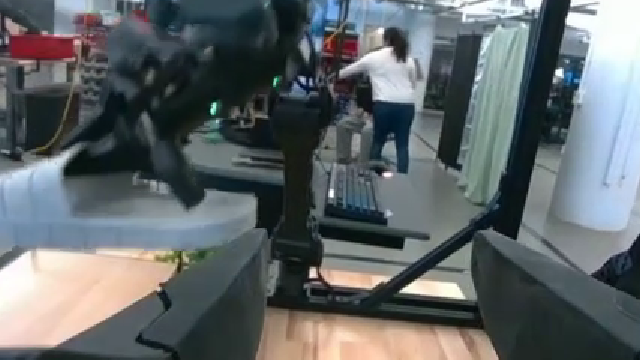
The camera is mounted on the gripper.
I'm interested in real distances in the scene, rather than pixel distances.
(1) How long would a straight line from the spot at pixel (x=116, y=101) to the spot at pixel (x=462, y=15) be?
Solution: About 212.9 inches.
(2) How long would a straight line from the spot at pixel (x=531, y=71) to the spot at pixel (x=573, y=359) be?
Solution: About 31.5 inches.
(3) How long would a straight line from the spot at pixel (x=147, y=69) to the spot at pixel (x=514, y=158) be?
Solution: About 25.7 inches.
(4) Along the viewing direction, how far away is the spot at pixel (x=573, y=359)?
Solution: About 2.7 inches.
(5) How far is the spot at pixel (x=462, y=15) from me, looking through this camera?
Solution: About 204.7 inches.
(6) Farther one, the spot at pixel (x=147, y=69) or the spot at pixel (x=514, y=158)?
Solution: The spot at pixel (x=514, y=158).
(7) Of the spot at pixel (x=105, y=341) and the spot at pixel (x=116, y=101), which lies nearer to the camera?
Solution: The spot at pixel (x=105, y=341).
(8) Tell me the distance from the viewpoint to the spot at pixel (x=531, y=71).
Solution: About 30.7 inches.
